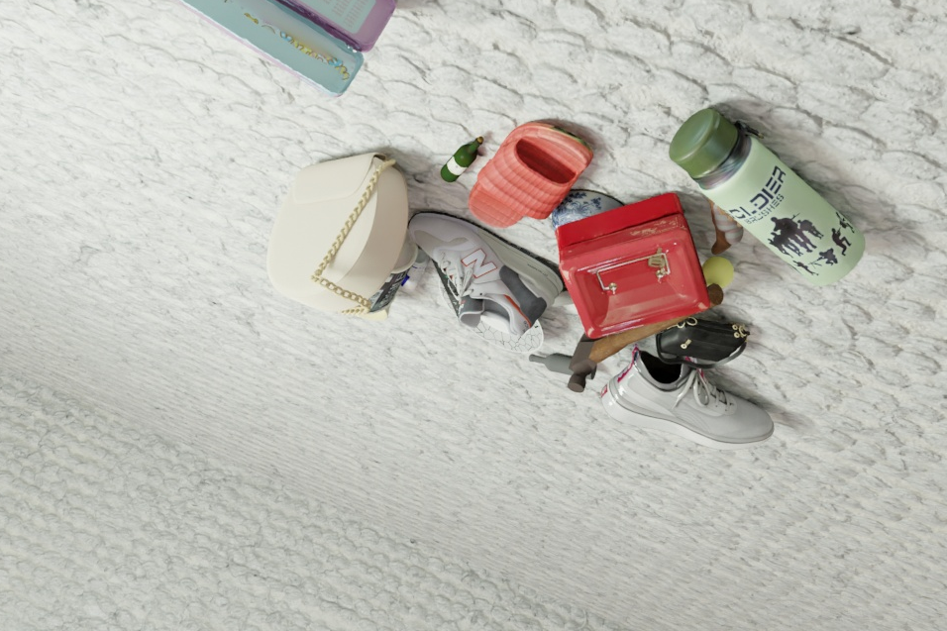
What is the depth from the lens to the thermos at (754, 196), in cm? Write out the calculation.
Opposite edges: (678, 130), (841, 279)
Actual size parallel to the image plane: about 23.0 cm
Size in the image = sqrt((841 - 678)^2 + (279 - 130)^2) = 221 px
Focal length: about 910 px
Depth = focal length * actual size / size in the image = 910 * 23.0 / 221 = 94.7 cm
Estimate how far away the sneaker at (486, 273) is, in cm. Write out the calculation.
Opposite edges: (408, 223), (555, 301)
Actual size parallel to the image plane: about 23.2 cm
Size in the image = sqrt((555 - 408)^2 + (301 - 223)^2) = 166 px
Depth = focal length * actual size / size in the image = 910 * 23.2 / 166 = 127.2 cm
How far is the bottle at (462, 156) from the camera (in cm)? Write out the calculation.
Opposite edges: (482, 136), (444, 180)
Actual size parallel to the image plane: about 7.3 cm
Size in the image = sqrt((482 - 444)^2 + (180 - 136)^2) = 58 px
Depth = focal length * actual size / size in the image = 910 * 7.3 / 58 = 114.5 cm
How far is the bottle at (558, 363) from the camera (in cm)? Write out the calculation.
Opposite edges: (529, 356), (596, 370)
Actual size parallel to the image plane: about 11.2 cm
Size in the image = sqrt((596 - 529)^2 + (370 - 356)^2) = 68 px
Depth = focal length * actual size / size in the image = 910 * 11.2 / 68 = 149.9 cm
